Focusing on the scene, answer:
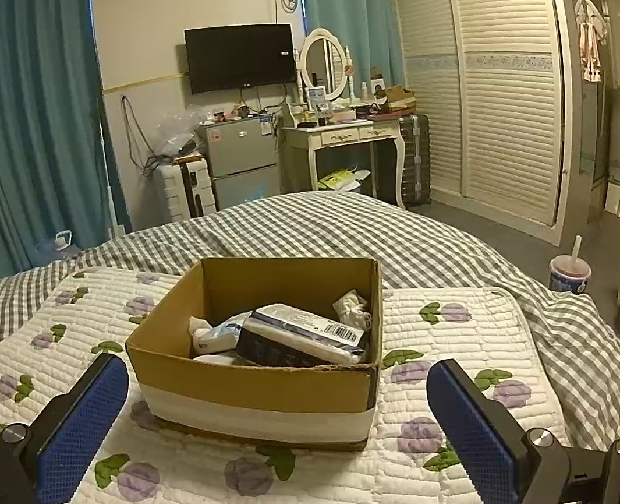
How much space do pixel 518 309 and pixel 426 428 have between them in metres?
0.240

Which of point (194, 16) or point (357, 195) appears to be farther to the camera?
point (194, 16)

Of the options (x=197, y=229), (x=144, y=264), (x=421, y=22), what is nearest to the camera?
(x=144, y=264)

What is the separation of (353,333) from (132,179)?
213.8cm

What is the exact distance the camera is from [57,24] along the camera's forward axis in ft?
4.855

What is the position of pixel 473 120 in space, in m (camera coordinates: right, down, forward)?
(1.166, -0.915, 2.236)

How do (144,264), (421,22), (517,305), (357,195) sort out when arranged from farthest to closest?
1. (421,22)
2. (357,195)
3. (144,264)
4. (517,305)

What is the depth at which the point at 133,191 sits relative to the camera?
2075mm

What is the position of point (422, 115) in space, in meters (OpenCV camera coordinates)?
(0.853, -1.007, 2.445)

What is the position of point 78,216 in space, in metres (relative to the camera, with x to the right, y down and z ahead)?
(-1.477, -0.232, 1.953)

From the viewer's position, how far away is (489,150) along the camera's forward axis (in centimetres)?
220.2

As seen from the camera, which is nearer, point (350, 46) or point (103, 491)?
point (103, 491)

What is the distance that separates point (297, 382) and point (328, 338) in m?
0.067

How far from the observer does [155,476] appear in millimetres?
265

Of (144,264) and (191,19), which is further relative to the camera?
(191,19)

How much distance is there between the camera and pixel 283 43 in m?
2.154

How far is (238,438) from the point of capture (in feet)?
1.001

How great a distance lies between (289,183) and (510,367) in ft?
6.989

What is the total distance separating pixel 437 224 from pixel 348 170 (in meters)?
1.948

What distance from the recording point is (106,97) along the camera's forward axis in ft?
5.936

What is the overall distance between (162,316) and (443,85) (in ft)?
8.792

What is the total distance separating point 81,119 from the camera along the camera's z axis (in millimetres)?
1805

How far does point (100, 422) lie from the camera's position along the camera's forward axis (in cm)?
8.3
